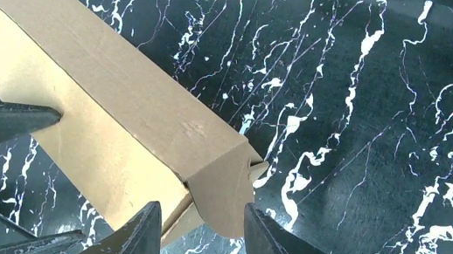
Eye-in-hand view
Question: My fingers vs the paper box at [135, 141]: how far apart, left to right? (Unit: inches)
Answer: left: 1.5 inches

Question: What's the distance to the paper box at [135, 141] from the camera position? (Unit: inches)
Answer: 7.6 inches

